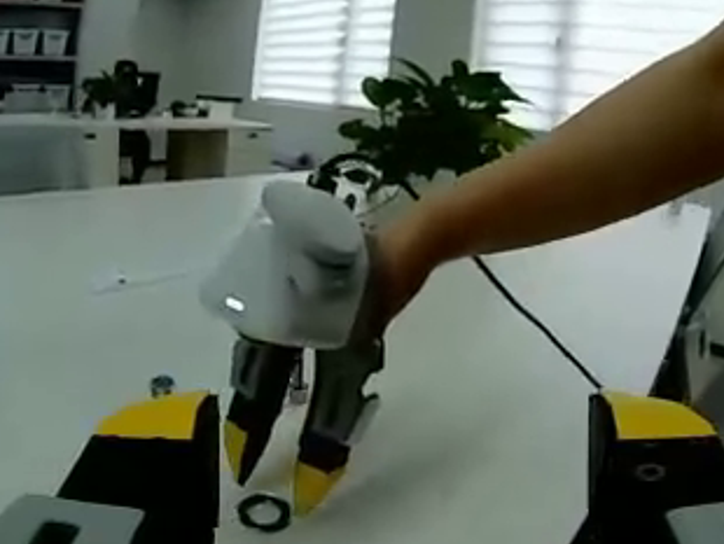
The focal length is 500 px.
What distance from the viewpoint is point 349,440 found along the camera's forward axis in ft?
0.90

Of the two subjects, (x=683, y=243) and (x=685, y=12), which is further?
(x=685, y=12)

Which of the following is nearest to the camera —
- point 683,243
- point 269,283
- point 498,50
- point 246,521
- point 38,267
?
point 269,283

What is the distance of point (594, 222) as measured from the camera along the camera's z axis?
0.27 metres

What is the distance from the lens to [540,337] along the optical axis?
58.0cm

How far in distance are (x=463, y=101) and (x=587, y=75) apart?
1.64 m

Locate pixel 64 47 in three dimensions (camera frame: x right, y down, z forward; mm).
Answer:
(-3005, -2058, 3877)

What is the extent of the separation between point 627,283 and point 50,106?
4.54 meters

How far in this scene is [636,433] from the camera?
0.285 feet

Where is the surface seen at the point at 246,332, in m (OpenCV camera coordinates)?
(-0.053, 0.029, 0.223)

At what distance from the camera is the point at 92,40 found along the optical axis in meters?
4.08

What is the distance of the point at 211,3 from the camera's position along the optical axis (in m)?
4.52

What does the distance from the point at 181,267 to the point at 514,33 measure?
97.50 inches

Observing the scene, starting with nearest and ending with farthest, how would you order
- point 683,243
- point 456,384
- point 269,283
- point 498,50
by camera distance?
1. point 269,283
2. point 456,384
3. point 683,243
4. point 498,50

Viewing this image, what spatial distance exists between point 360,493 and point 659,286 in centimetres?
69.2

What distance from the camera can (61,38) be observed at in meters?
3.82

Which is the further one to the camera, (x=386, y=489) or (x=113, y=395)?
(x=113, y=395)

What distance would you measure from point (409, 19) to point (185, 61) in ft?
10.48

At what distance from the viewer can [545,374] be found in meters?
0.49

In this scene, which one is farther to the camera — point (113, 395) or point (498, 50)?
point (498, 50)

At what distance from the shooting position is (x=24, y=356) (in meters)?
0.40

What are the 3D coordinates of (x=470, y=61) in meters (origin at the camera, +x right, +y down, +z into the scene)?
(0.639, -1.221, 2.659)

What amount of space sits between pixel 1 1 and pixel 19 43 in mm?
480
